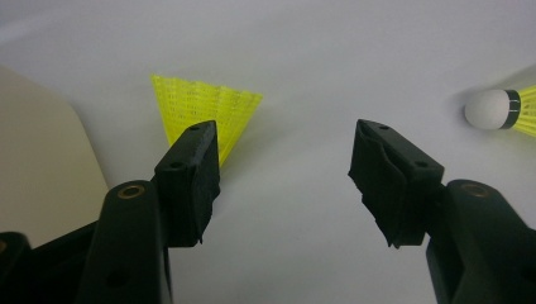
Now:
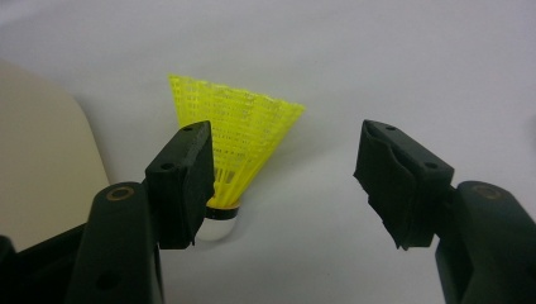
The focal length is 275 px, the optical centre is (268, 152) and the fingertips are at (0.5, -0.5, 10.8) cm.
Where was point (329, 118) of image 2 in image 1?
[286, 106]
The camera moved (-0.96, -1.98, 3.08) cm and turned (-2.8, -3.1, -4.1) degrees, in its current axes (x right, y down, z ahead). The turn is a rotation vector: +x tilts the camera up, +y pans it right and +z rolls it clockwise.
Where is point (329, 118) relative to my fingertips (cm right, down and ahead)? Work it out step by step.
In image 1: (286, 106)
Lens distortion: small
Without the rotation = (286, 106) rotated by (2.8, 3.1, 4.1) degrees = (305, 94)
Shift in x = 305 - 329 = -24 px
Pixels from centre = 305 - 268 = 37 px
Depth = (focal length * move right - pixels from centre * move ahead) / shift = (275 * (-0.96) - 37 * 3.08) / (-24) = (-264 - 113.96) / (-24) = -377.96 / (-24) = 15.7 cm
Right of the camera = (x - centre x) * depth / focal length = (329 - 268) * 15.7 / 275 = 3.5 cm
Down from the camera = (y - centre y) * depth / focal length = (118 - 152) * 15.7 / 275 = -1.9 cm
From the fingertips = (right, down, depth) - fingertips = (3.5, -1.9, 15.7) - (0.5, -0.5, 10.8) = (3.0, -1.4, 4.9) cm
Between the fingers? no
